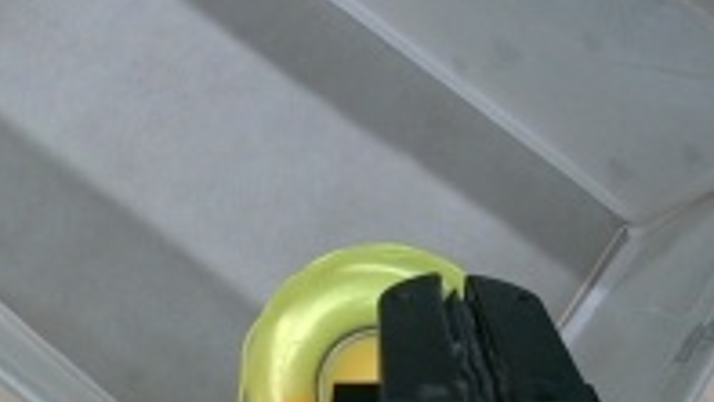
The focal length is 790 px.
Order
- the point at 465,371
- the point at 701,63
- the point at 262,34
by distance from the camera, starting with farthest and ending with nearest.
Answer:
the point at 262,34 > the point at 701,63 > the point at 465,371

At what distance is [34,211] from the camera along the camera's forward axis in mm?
447

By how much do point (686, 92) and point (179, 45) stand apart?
11.26 inches

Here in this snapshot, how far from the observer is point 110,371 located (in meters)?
0.423

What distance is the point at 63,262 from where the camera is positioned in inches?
17.30

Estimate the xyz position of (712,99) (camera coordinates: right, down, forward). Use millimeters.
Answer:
(159, -45, 354)

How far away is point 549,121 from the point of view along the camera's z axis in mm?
459

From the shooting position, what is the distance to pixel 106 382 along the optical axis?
0.421m

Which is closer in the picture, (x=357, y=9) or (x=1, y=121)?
(x=1, y=121)

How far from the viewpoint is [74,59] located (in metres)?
0.477

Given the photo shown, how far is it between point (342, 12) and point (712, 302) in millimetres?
296

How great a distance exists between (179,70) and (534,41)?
0.206 meters

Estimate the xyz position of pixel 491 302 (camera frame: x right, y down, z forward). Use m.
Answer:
(0.020, 0.015, 0.114)

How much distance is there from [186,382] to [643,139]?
27.5 cm

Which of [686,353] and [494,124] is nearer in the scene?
[686,353]

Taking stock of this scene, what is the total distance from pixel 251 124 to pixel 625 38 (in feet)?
0.702

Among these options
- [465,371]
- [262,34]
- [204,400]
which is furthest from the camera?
[262,34]

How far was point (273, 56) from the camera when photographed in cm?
48.6

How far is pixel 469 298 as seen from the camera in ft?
0.409

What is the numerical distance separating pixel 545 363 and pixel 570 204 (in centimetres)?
39.6

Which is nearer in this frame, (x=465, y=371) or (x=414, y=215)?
(x=465, y=371)

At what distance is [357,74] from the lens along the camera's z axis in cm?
48.6

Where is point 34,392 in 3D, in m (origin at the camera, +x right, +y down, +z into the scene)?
(-0.098, 0.059, 0.238)
